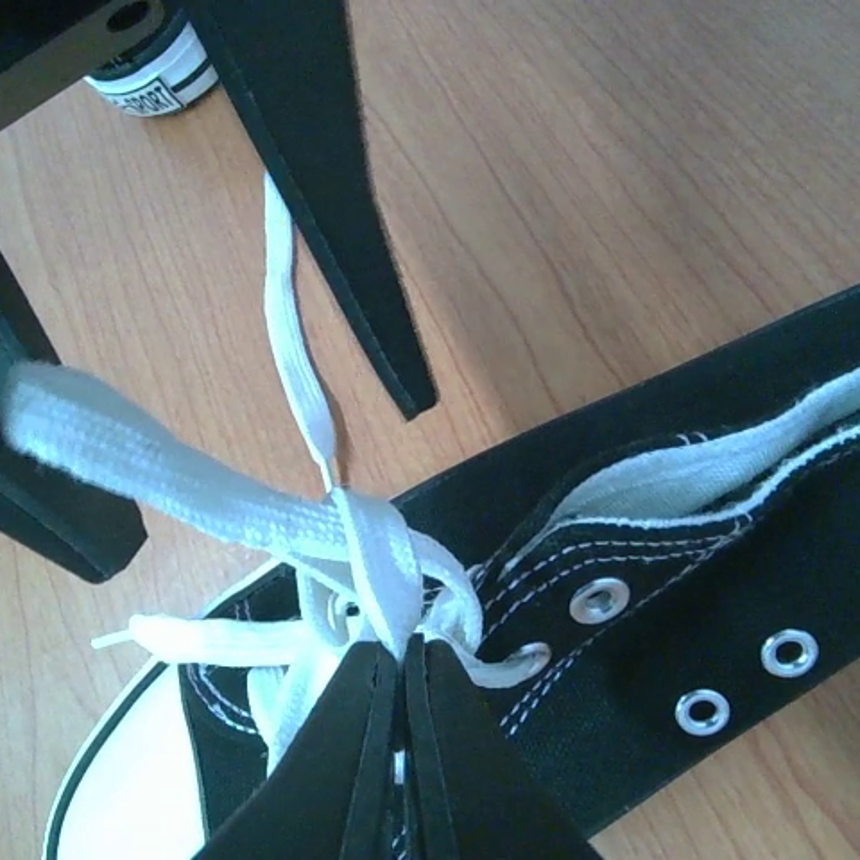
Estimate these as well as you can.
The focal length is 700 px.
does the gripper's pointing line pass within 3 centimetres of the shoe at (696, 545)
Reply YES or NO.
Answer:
NO.
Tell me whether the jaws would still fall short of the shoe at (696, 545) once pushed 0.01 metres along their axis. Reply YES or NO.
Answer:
YES.
